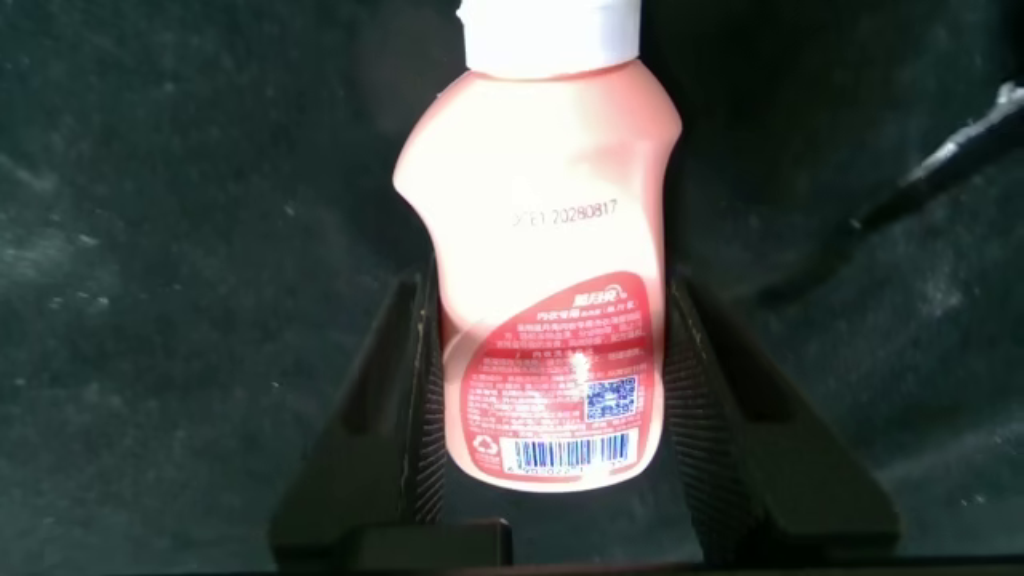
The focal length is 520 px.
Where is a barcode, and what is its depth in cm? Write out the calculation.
Position in the image: (532, 456)
Edge pixels: (503, 459), (636, 449)
Span in pixels = √((636 - 503)² + (459 - 449)²) = 133 px
Physical span ≈ 2.7 cm
Distance from the camera = focal length · physical span / span in pixels = 520 · 2.7 / 133 = 10.6 cm
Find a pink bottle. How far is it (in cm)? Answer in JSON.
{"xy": [532, 173], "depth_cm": 8.3}
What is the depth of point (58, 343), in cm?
11.6
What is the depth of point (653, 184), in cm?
9.0
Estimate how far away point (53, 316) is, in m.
0.11
